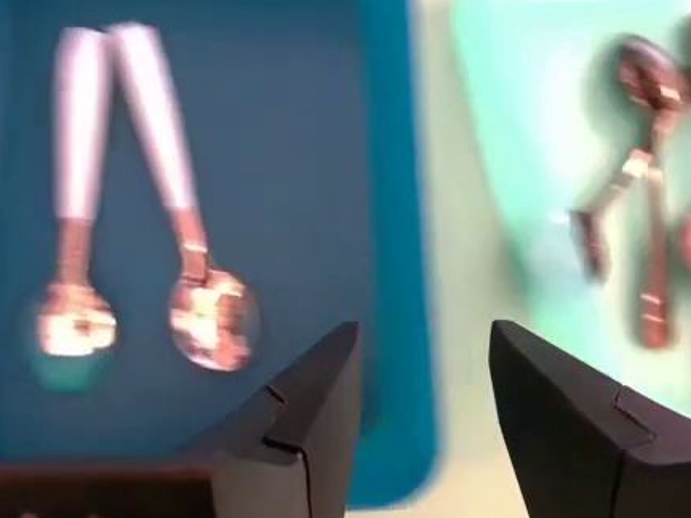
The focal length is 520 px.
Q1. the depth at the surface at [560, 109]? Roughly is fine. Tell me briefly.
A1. Depth: 0.26m.

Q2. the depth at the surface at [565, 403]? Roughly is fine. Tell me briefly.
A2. Depth: 0.07m.

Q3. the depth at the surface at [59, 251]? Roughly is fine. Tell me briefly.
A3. Depth: 0.23m.

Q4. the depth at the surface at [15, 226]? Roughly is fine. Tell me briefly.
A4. Depth: 0.23m.

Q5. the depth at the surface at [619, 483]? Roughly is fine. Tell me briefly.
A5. Depth: 0.06m.

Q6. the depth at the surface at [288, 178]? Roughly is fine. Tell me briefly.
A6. Depth: 0.24m.

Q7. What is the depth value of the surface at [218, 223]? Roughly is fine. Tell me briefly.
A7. Roughly 0.24m from the viewpoint.

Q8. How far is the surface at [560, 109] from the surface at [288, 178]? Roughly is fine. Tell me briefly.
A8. About 0.14m, straight-line.

